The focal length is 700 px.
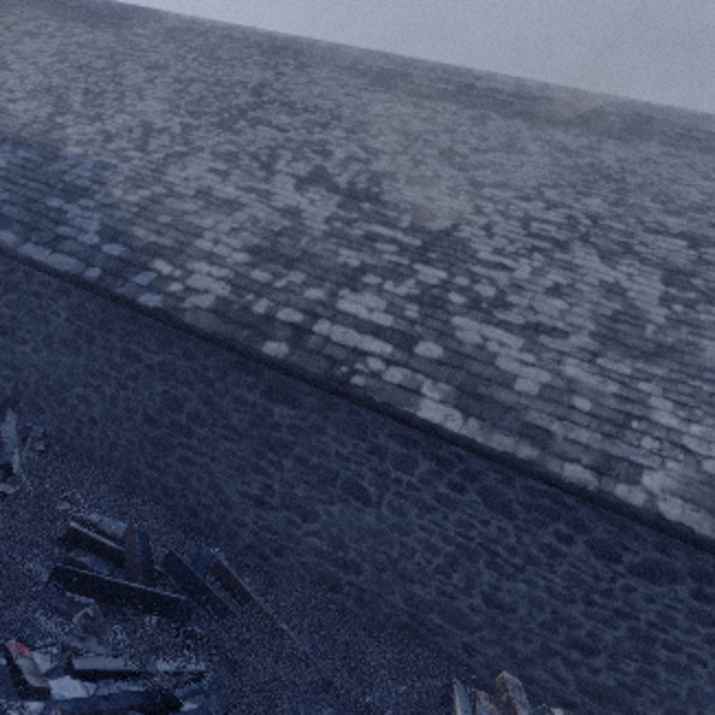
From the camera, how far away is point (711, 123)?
532 inches

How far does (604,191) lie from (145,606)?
31.4 feet

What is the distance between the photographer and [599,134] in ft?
44.5

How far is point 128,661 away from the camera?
6.34 meters

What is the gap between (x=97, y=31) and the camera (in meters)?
16.3

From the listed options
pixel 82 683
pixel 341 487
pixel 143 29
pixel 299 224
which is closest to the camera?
pixel 82 683

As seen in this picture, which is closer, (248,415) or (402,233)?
(248,415)

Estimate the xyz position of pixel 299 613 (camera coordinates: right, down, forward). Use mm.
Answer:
(-722, 2925, 8287)

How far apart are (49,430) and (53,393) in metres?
0.57

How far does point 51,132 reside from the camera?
12.7m

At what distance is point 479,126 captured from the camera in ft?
44.6

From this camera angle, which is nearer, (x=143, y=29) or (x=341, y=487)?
(x=341, y=487)

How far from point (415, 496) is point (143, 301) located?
4484 millimetres

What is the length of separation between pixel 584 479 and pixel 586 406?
1.05m

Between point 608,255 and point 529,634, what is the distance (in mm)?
5526

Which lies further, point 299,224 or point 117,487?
point 299,224

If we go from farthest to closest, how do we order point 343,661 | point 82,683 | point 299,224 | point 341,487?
1. point 299,224
2. point 341,487
3. point 343,661
4. point 82,683

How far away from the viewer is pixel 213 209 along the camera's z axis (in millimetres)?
11108

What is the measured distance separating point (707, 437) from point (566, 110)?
314 inches

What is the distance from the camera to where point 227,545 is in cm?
932

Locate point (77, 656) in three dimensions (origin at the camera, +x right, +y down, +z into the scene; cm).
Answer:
(-250, 265, 612)

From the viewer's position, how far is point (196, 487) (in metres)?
9.45

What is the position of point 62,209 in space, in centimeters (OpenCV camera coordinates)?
(-494, -248, 1102)
